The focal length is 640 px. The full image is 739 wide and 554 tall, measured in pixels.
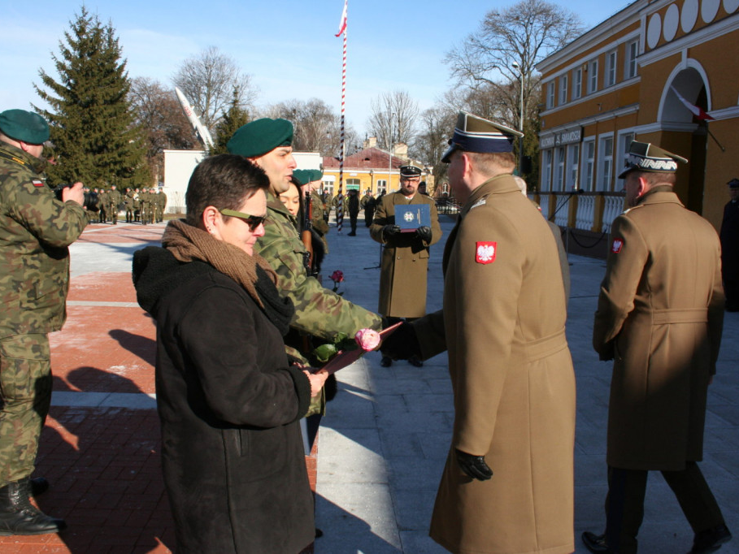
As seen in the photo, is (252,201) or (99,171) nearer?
(252,201)

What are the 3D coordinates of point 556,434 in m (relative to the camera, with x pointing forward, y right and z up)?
(2.27, 0.67, -0.57)

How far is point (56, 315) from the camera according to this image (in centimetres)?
352

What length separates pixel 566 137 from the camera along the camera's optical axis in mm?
26983

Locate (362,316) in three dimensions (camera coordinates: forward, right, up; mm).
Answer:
(2499, -28, -155)

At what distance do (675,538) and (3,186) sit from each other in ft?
12.7

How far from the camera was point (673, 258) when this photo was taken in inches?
114

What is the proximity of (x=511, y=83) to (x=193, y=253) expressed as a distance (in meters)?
51.6

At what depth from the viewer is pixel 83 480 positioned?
3.88 meters

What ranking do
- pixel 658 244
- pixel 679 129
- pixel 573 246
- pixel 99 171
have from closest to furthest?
pixel 658 244
pixel 679 129
pixel 573 246
pixel 99 171

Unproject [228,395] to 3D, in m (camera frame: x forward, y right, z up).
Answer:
(1.76, -0.39, -0.33)

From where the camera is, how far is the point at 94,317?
876 cm

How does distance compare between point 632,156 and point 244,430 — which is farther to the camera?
point 632,156

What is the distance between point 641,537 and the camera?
10.9 ft

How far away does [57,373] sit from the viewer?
6103mm

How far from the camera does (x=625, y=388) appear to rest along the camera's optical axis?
9.89 ft

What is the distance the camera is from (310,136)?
79.9 m

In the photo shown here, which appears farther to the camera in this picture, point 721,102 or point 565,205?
point 565,205

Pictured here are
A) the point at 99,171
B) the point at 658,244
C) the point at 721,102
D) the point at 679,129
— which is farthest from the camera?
the point at 99,171

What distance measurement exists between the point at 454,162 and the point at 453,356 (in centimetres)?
75

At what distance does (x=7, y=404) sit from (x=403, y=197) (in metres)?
4.25

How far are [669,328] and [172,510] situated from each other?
2.28 m

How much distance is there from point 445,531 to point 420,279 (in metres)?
4.13
